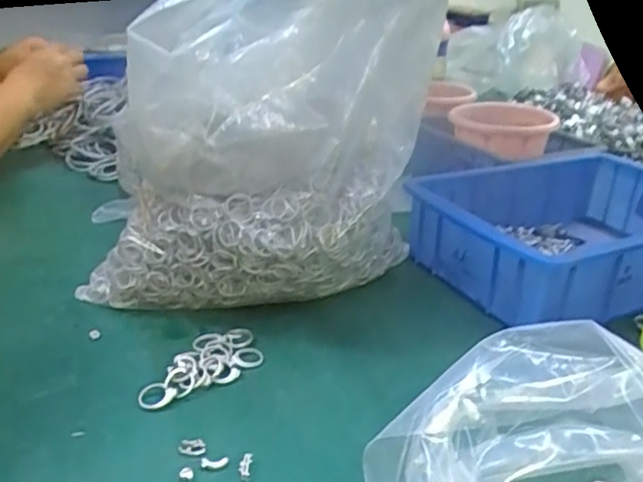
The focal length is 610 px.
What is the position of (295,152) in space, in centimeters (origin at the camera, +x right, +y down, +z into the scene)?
(-2.0, -6.8, 47.2)

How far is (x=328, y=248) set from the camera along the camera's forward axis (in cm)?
47.0

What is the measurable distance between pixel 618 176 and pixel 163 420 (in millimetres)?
582

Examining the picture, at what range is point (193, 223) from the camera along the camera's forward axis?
0.465 m

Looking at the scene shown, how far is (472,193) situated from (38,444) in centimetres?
47.2

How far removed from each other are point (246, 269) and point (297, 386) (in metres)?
0.096

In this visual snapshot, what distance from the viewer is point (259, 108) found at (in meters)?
0.443

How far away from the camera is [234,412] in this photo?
0.419 meters

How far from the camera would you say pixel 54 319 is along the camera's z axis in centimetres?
50.4

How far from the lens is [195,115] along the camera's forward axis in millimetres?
447

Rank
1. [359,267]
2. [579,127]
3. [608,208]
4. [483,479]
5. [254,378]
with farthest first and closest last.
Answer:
[579,127] > [608,208] > [359,267] > [254,378] > [483,479]

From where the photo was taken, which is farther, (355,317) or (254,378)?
(355,317)

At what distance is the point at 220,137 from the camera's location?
44.6cm

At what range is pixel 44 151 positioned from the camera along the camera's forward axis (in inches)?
36.43

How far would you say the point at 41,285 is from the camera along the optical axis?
546 mm

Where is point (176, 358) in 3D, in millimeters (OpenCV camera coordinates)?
(-106, 86, 450)

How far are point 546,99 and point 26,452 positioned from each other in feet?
3.245

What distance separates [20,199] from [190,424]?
1.525 ft

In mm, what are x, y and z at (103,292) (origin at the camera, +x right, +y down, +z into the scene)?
(-190, 45, 534)

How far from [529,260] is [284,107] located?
0.228 meters

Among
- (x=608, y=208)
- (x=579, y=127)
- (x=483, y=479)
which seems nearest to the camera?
(x=483, y=479)

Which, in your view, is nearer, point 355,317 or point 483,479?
point 483,479

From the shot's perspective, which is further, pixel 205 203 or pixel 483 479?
pixel 205 203
